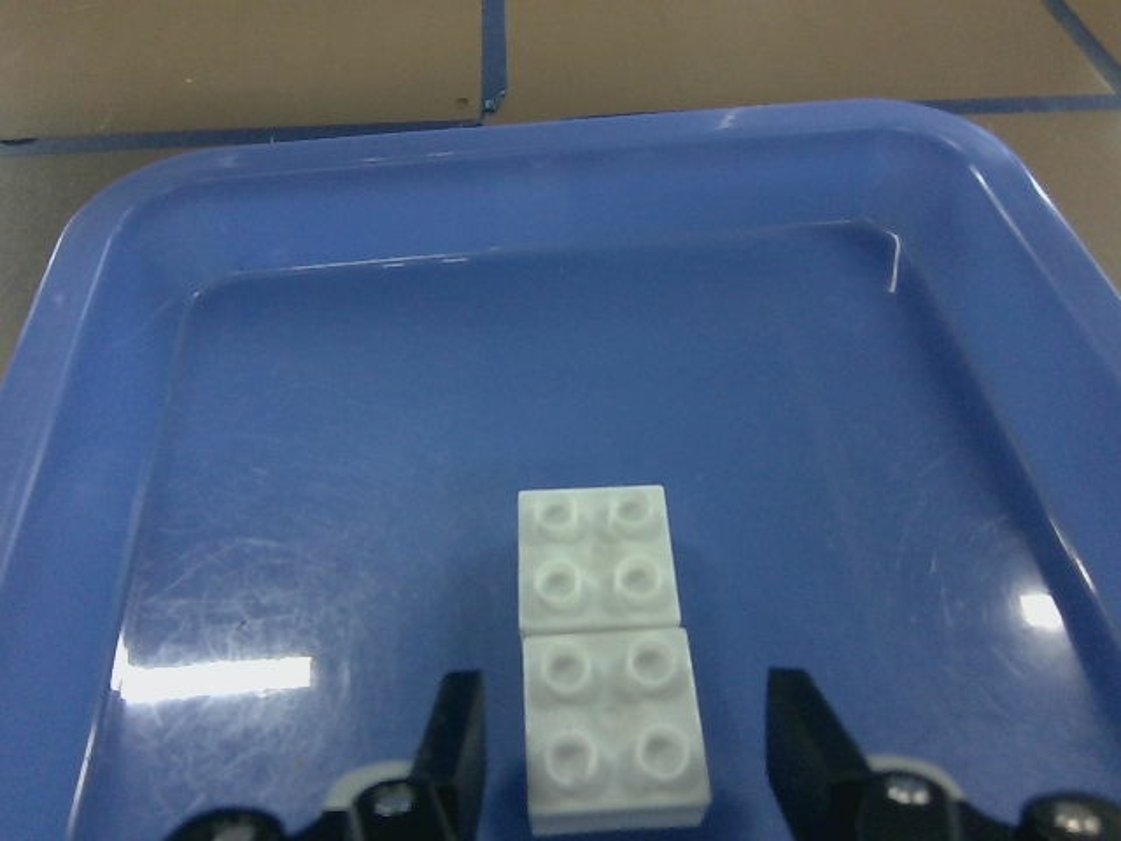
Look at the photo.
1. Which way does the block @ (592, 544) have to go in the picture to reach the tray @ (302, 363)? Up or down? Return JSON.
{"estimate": "up"}
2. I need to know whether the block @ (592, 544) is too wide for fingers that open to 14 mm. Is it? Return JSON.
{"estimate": true}
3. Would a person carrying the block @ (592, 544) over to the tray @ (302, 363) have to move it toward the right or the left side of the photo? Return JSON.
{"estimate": "left"}
